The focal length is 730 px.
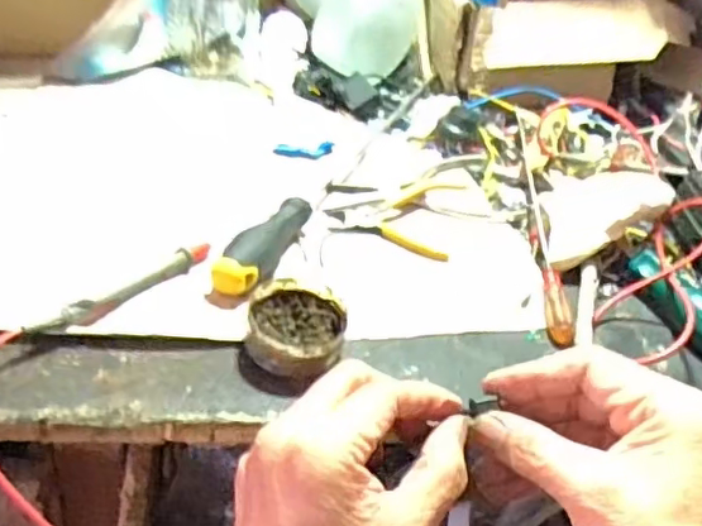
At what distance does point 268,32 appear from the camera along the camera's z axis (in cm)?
70.1

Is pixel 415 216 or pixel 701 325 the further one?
pixel 415 216

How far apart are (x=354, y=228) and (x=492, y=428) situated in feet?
0.685

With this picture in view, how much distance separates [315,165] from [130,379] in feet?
0.849

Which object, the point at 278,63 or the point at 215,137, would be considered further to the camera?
the point at 278,63

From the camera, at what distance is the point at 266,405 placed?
0.370 meters

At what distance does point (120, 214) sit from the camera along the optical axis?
0.500m

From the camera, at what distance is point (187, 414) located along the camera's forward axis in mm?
358

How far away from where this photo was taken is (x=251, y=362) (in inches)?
15.32

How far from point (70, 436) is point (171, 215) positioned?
19.7cm

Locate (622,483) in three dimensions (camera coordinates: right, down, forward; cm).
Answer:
(10.6, 8.6, 28.4)

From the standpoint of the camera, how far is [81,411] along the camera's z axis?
0.351 meters

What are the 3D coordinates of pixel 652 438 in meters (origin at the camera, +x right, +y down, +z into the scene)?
(0.121, 0.070, 0.293)

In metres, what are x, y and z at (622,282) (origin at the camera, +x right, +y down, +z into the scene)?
(0.188, 0.014, 0.506)

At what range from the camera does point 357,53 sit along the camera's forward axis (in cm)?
66.7

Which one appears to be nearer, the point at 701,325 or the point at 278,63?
the point at 701,325

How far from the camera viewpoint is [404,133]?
0.628m

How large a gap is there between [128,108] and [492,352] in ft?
1.206

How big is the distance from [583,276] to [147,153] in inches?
13.02

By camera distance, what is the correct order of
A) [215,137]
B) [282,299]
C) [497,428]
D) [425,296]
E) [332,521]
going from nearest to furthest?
[332,521]
[497,428]
[282,299]
[425,296]
[215,137]

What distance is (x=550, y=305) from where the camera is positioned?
455 mm

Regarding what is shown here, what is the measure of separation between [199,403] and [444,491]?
0.434 ft

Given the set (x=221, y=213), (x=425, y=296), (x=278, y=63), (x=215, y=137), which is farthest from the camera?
(x=278, y=63)
